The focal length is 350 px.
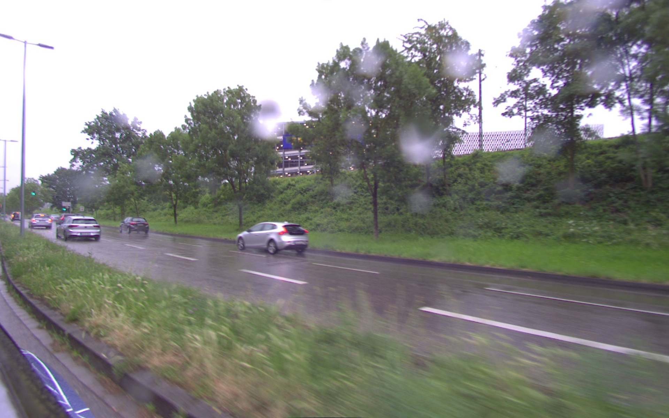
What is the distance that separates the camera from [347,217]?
27.3 meters

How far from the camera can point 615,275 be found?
29.2 ft

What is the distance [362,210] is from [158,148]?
26.1m

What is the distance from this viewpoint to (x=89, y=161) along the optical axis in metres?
64.7

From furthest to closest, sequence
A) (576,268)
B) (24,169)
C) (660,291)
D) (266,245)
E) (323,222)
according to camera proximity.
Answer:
(323,222)
(24,169)
(266,245)
(576,268)
(660,291)

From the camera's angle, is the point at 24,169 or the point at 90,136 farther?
the point at 90,136

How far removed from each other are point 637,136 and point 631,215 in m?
3.97

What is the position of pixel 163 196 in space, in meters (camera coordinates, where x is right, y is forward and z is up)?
(-18.00, 37.76, 1.21)

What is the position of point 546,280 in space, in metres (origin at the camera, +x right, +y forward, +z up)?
(5.96, 9.53, -1.95)

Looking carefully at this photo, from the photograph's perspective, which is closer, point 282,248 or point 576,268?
point 576,268

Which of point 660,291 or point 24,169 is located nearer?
point 660,291

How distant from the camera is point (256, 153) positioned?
2628 cm

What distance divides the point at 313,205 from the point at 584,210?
21.8 metres

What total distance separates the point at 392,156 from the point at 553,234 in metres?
7.91

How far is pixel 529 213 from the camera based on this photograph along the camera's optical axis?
18.5m

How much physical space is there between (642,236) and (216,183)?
1004 inches

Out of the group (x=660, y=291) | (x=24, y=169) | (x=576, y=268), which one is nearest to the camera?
(x=660, y=291)

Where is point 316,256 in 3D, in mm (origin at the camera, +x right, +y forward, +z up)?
(-550, 15514, -2117)

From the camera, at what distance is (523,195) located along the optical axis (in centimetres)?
2050

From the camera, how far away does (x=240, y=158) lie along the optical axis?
29.0 meters

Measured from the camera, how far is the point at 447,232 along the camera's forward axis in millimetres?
18943

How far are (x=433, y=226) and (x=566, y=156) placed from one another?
781cm

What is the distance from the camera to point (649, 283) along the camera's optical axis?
27.6ft
